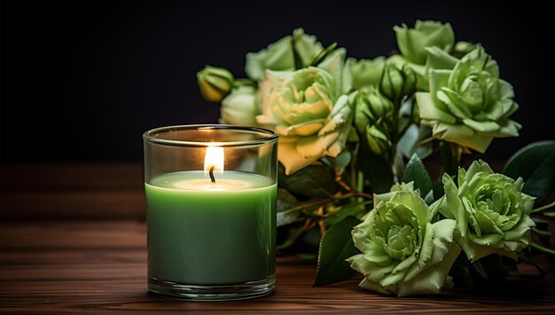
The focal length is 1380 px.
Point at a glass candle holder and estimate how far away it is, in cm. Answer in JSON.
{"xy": [210, 210], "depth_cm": 72.7}
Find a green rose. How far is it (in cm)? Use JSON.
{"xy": [308, 111], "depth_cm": 80.0}
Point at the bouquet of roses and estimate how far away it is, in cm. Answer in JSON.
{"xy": [383, 159], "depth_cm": 81.7}
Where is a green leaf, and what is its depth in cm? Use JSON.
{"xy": [336, 253], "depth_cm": 77.6}
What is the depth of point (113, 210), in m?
1.005
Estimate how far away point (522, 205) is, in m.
0.741
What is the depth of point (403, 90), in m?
0.813
